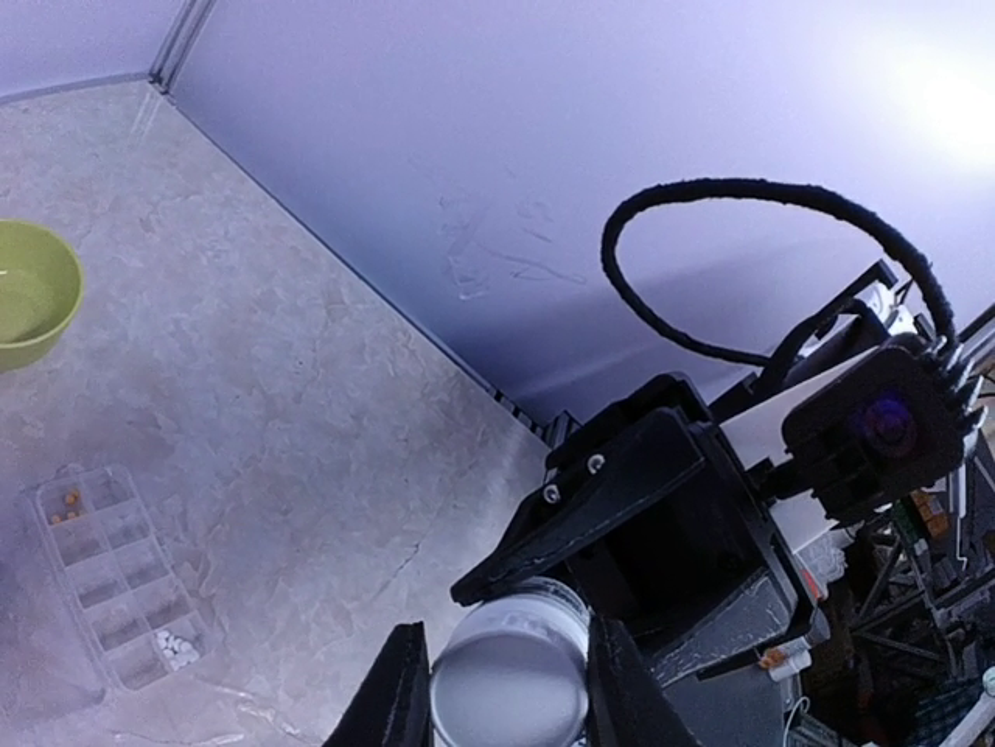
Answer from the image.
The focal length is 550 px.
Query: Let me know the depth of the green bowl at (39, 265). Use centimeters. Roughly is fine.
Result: Approx. 29 cm.
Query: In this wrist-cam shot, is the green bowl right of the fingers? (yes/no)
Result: No.
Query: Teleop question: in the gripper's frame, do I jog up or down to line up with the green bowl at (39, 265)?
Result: Up.
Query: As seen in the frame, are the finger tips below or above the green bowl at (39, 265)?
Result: Below.
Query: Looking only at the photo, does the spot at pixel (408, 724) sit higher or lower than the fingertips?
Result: Lower.
